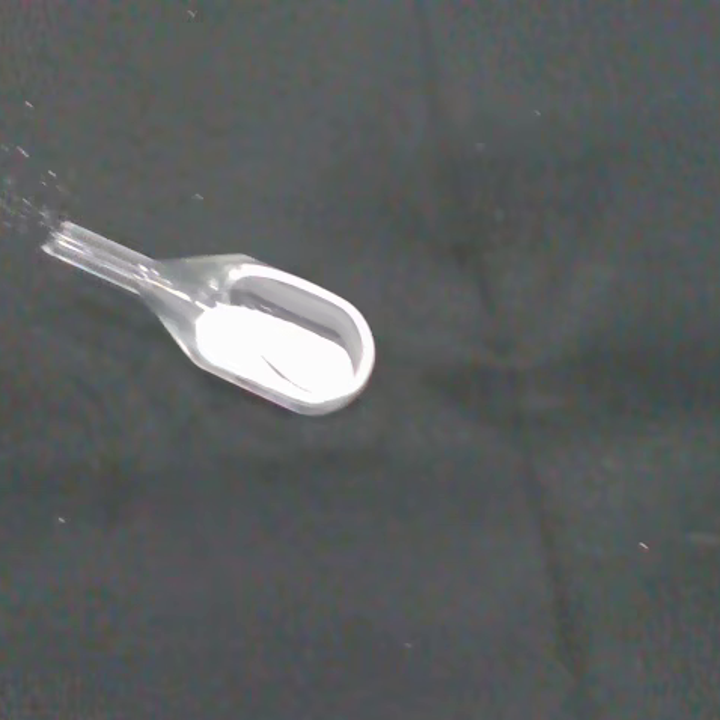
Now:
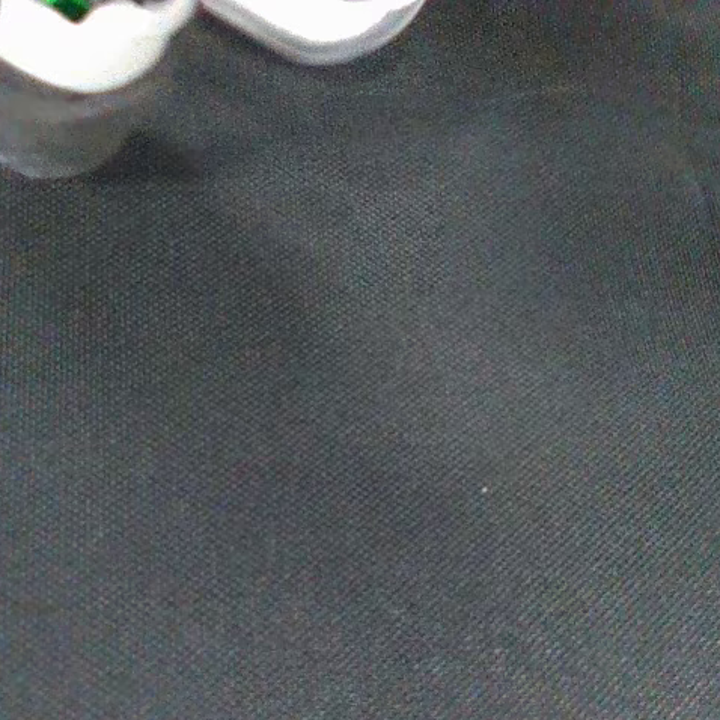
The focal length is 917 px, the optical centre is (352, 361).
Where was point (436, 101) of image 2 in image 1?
[371, 418]
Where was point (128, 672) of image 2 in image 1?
out of view
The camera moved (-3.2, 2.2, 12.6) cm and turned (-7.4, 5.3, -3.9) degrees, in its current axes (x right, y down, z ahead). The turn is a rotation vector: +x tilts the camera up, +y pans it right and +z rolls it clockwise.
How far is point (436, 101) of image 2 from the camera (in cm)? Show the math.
Match in image 1: (371, 418)
Lens distortion: small
With the camera's turn undone = (371, 418) rotated by (7.4, -5.3, 3.9) degrees = (286, 298)
Shift in y = 298 − 101 = 197 px
Pixels from centre = 298 − 361 = -63 px
Depth = (focal length × move down − pixels from centre × move ahead) / shift = (917 × 2.2 − (-63) × 12.6) / 197 = (2017.4 − (-793.8)) / 197 = 2811.2 / 197 = 14.3 cm
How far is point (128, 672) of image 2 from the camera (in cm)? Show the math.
Match in image 1: out of view, so can't triangulate
Estimated depth ≈ 10.5 cm
